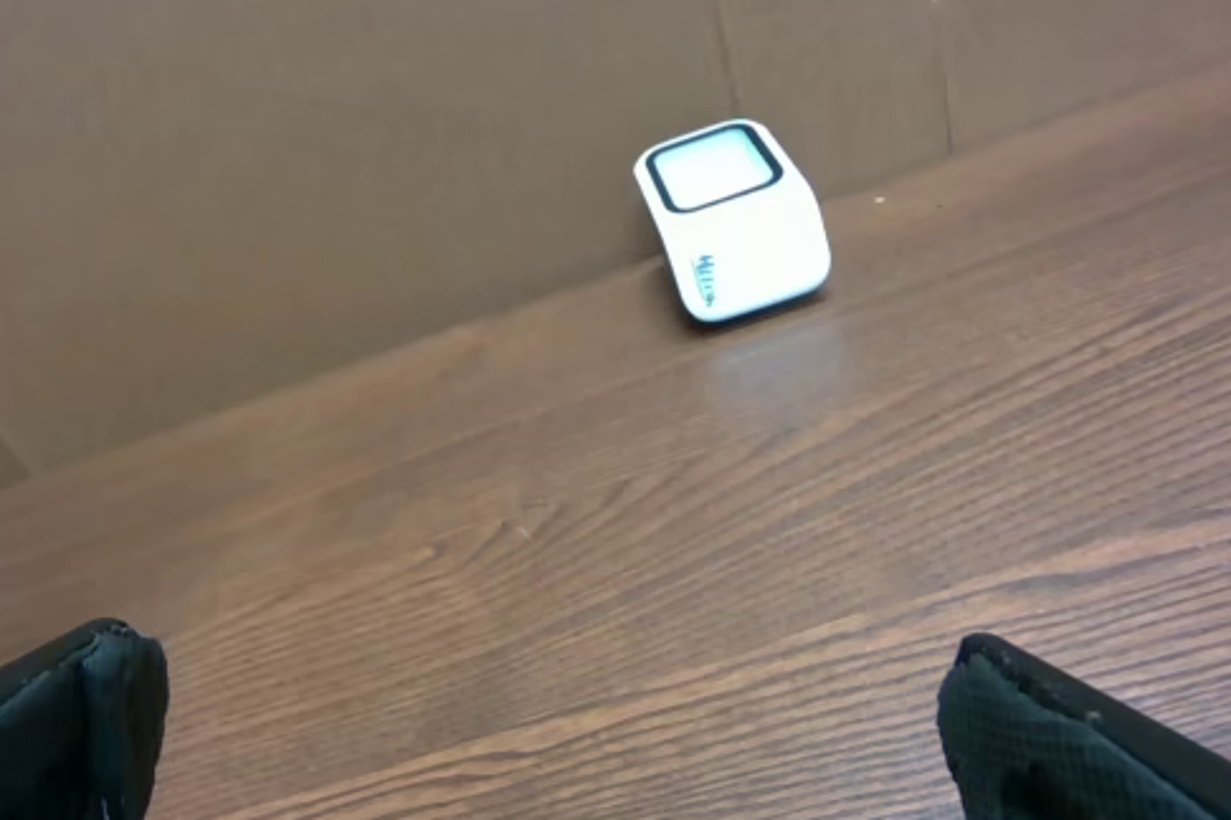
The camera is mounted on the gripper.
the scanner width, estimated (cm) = 9
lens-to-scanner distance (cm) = 47
